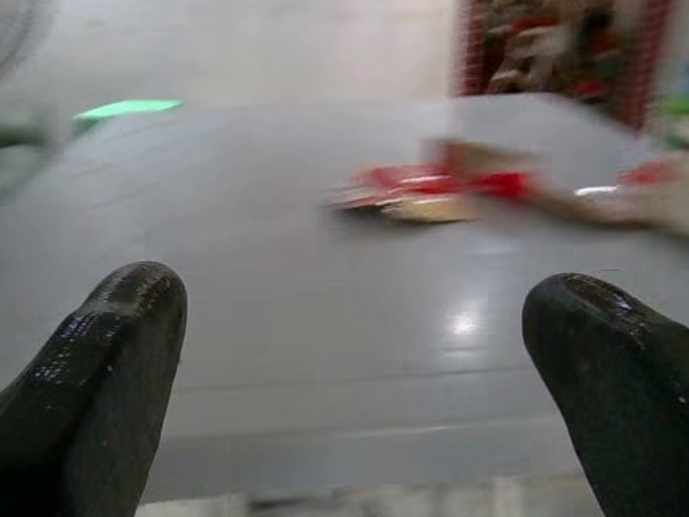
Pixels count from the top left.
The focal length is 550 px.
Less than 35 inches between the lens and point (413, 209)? yes
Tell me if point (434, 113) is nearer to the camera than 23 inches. no
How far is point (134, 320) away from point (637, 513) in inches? Roughly 2.9 inches.
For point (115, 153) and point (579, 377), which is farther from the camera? Point (115, 153) is more distant.
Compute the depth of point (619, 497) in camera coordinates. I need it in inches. Somewhere near 3.1 inches.
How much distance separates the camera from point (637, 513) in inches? Looks like 2.9 inches.
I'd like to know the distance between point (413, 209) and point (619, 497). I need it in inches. approx 17.2 inches
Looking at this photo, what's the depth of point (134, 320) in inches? I'd estimate 3.0 inches.
